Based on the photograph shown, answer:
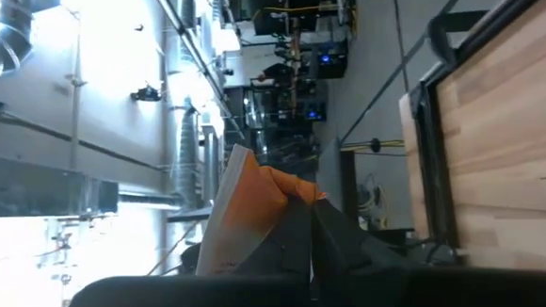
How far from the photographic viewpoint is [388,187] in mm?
3163

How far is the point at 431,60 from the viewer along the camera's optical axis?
230.1 cm

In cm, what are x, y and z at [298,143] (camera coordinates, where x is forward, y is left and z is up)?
(573.8, -48.8, 18.2)

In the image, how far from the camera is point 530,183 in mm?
369

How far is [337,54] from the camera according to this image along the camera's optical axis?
15.909 feet

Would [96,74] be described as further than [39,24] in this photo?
Yes

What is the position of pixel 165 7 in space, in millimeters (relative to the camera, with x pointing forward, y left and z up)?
(3475, 1216, 1652)

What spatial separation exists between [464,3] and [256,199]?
7.618 ft

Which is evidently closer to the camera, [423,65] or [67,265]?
[67,265]

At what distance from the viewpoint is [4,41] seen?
1.610 meters

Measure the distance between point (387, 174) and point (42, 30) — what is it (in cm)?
315.8

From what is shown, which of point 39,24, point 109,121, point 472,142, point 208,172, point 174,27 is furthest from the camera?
point 208,172

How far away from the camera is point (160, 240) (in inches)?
135.88

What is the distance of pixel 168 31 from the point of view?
3848 millimetres

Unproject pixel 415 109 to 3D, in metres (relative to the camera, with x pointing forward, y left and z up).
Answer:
(0.634, -0.300, 0.092)

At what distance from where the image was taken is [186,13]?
3.884m

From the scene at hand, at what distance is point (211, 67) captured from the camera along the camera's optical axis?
4.620m

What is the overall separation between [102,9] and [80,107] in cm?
97.3

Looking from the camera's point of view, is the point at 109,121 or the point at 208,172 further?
the point at 208,172

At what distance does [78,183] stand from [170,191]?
202.7 centimetres

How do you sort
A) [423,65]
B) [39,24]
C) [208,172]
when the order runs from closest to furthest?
[39,24], [423,65], [208,172]

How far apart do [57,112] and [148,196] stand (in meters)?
1.351

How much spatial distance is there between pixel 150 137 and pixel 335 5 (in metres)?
3.296
